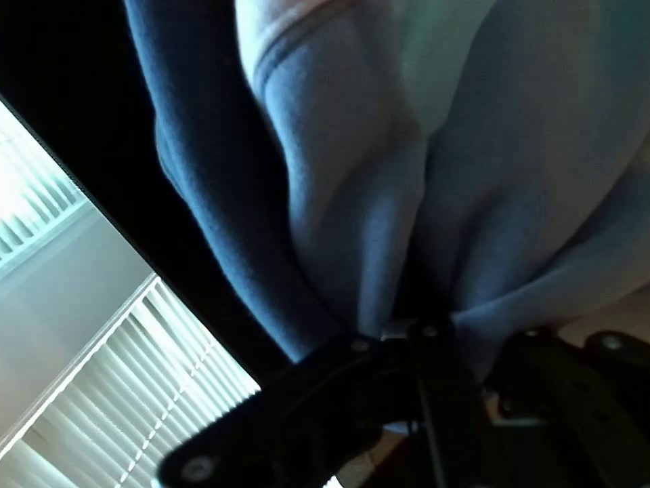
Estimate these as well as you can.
The distance from the camera to pixel (103, 281) is 881 mm.
Pixel (401, 156) has a depth from the camera of 118 mm.
In camera coordinates, pixel (557, 208) has a depth of 116 mm.
In this image, pixel (129, 316) is behind pixel (340, 310) by roughly 784 mm.
The distance from the camera to pixel (546, 463) is 83 mm.
